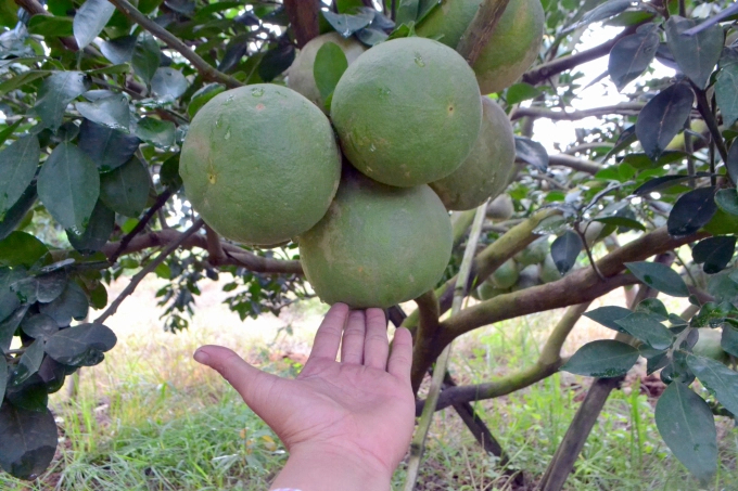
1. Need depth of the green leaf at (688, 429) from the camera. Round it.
Looks like 80cm.
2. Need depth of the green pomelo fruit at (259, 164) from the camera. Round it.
Looks like 77cm.
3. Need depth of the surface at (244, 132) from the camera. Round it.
Looks like 77cm.
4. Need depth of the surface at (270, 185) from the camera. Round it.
Looks like 77cm.
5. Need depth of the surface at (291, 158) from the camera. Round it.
Looks like 77cm.
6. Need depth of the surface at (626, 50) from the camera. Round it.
Looks like 92cm.
